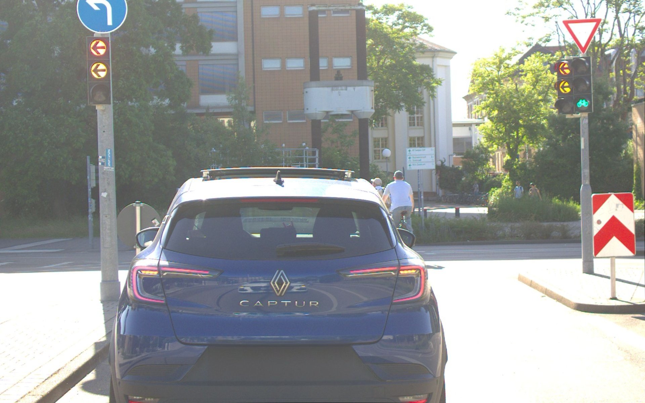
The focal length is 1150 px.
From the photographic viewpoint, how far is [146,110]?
2093 inches

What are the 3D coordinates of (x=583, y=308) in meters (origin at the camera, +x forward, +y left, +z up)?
(13.62, -3.11, -1.31)

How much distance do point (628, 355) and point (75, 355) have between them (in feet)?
15.8

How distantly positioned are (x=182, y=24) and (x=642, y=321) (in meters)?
49.3

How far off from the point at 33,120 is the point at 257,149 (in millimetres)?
14519

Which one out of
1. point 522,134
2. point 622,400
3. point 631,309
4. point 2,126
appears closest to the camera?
point 622,400

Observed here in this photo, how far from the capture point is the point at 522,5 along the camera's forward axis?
225ft

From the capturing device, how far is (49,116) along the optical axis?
51428 mm

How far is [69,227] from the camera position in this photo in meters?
51.6

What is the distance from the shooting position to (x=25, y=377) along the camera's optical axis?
834cm

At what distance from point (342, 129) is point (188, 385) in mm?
61595

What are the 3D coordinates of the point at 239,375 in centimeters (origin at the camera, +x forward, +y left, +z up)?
(568, 40, -88)

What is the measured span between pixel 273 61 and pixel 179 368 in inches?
2939

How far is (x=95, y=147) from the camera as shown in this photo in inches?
2079

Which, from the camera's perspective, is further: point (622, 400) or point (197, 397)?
point (622, 400)

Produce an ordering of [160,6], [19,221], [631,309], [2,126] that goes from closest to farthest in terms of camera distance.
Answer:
[631,309], [2,126], [19,221], [160,6]

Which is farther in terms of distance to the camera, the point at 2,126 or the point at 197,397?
the point at 2,126

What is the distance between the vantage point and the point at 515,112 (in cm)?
7562

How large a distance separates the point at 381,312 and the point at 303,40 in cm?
7468

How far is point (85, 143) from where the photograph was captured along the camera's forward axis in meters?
51.2

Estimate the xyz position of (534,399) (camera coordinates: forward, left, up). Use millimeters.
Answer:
(8120, -1513, -1419)

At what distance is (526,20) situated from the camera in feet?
234

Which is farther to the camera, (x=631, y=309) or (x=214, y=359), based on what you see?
(x=631, y=309)
